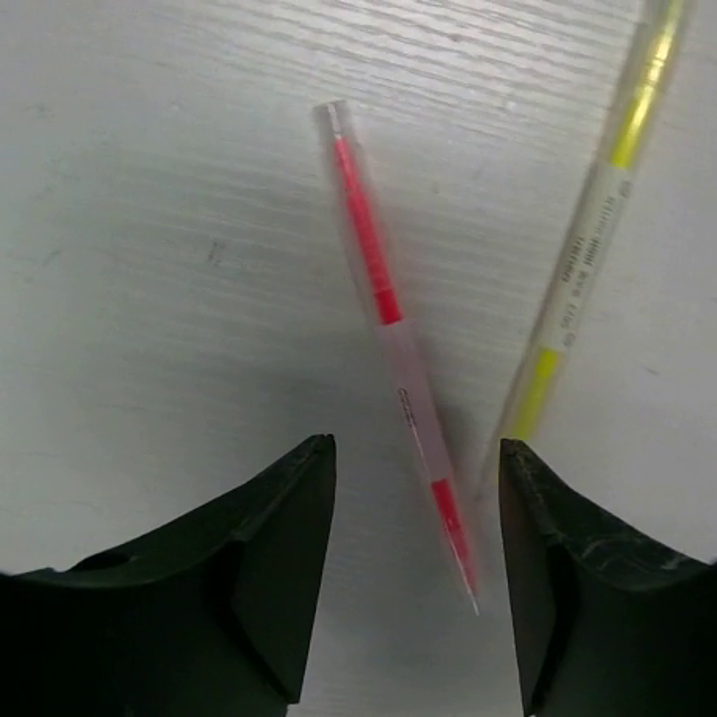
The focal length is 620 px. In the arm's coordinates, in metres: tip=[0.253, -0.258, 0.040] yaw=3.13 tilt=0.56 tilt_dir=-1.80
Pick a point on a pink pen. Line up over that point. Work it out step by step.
Pink pen: pixel (365, 252)
Spot straight below the gripper: (404, 408)
Error right in the image: about -0.010 m
Error up in the image: about 0.045 m
Image right, in the arm's axes = (cos(yaw), sin(yaw)) = (cos(3.13), sin(3.13)) = (-1.000, 0.012)
Image up, in the arm's axes = (-sin(yaw), cos(yaw)) = (-0.012, -1.000)
Move = error right * image right + error up * image up = -0.010 * (-1.000, 0.012) + 0.045 * (-0.012, -1.000) = (0.009, -0.045) m
Target = tip + move = (0.253, -0.258) + (0.009, -0.045) = (0.262, -0.303) m
Distance to move = sqrt(0.009^2 + (-0.045)^2) = 0.046 m
Already lined up (within 0.02 m)? 0.046 >= 0.02, so no
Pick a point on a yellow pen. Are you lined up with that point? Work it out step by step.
Yellow pen: pixel (659, 35)
Spot straight below the gripper: (404, 408)
Error right in the image: about 0.063 m
Error up in the image: about 0.096 m
Image right, in the arm's axes = (cos(yaw), sin(yaw)) = (cos(3.13), sin(3.13)) = (-1.000, 0.012)
Image up, in the arm's axes = (-sin(yaw), cos(yaw)) = (-0.012, -1.000)
Move = error right * image right + error up * image up = 0.063 * (-1.000, 0.012) + 0.096 * (-0.012, -1.000) = (-0.064, -0.095) m
Target = tip + move = (0.253, -0.258) + (-0.064, -0.095) = (0.189, -0.353) m
Distance to move = sqrt((-0.064)^2 + (-0.095)^2) = 0.115 m
Lined up (within 0.02 m)? 0.115 >= 0.02, so no
